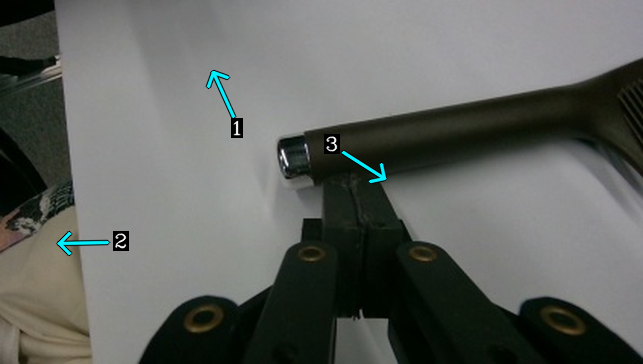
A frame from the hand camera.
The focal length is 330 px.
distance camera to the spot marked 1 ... 147 millimetres
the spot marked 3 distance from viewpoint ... 118 millimetres
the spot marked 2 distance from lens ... 181 millimetres
